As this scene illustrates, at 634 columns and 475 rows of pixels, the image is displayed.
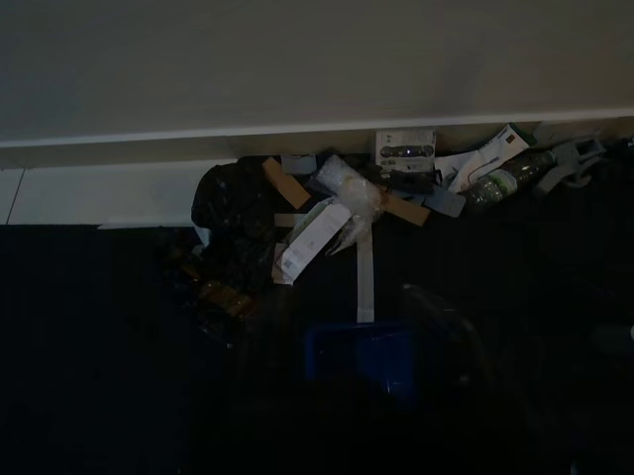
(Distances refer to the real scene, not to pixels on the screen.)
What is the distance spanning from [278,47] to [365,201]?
301mm

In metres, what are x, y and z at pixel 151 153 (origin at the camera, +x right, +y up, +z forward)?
(-0.363, 0.177, 0.853)

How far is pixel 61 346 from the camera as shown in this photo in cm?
77.4

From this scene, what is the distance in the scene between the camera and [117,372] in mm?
748

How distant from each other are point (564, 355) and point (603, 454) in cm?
14.8

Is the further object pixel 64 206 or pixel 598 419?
pixel 64 206

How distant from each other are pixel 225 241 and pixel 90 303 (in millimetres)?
313

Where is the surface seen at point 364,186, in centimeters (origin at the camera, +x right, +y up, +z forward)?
(7.8, 9.4, 74.9)

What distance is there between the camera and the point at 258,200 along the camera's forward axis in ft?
2.436

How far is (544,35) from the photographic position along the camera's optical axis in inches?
22.56

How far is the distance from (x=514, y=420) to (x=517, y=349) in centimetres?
68.0

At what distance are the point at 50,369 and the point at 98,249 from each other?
24.3 cm

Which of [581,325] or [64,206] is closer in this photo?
[581,325]

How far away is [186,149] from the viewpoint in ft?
2.741

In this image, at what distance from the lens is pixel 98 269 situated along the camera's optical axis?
2.675 ft

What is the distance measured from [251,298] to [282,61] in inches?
15.66

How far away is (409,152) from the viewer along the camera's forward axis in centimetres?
78.3

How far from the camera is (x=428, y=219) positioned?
2.518 feet

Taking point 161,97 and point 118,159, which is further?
point 118,159

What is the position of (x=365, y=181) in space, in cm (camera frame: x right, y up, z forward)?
(8.1, 10.3, 75.4)

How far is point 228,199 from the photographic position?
736mm
